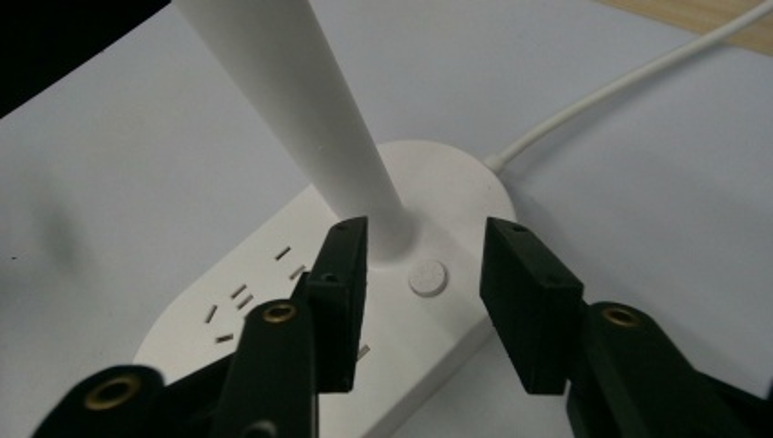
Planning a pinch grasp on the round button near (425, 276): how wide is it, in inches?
0.5 in.
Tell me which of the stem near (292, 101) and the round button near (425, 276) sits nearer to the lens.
The stem.
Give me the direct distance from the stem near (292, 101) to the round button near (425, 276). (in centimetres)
8.2 cm.
